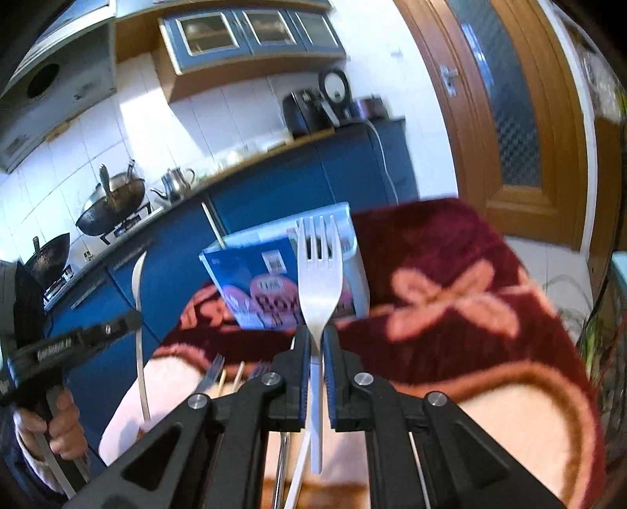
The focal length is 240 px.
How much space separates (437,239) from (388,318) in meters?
0.17

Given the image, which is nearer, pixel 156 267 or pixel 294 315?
pixel 294 315

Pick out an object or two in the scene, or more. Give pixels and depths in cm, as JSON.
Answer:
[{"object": "plush maroon blanket", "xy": [451, 282], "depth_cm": 26.6}, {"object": "white plastic fork", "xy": [319, 274], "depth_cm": 12.7}, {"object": "carton run blue cabinets", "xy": [274, 184], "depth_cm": 78.9}]

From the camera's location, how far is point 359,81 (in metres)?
1.19

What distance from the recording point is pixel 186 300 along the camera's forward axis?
2.182 feet

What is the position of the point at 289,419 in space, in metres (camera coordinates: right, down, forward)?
(-0.007, 0.045, 0.063)

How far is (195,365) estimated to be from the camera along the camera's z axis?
283mm

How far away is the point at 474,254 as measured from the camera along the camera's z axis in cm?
27.0

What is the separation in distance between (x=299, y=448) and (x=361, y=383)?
0.442ft

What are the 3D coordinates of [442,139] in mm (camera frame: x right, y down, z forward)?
(752, -774, 1106)

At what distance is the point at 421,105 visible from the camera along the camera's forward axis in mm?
1047

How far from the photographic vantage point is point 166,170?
0.93m

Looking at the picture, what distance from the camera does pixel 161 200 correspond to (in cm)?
94.5

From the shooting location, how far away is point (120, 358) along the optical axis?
1.752 feet

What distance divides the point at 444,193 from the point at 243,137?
4.111 ft

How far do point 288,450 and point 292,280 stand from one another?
0.17 metres

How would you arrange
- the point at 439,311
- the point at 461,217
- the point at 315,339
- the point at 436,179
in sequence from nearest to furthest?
1. the point at 315,339
2. the point at 439,311
3. the point at 461,217
4. the point at 436,179

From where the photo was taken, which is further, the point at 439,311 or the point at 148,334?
the point at 148,334
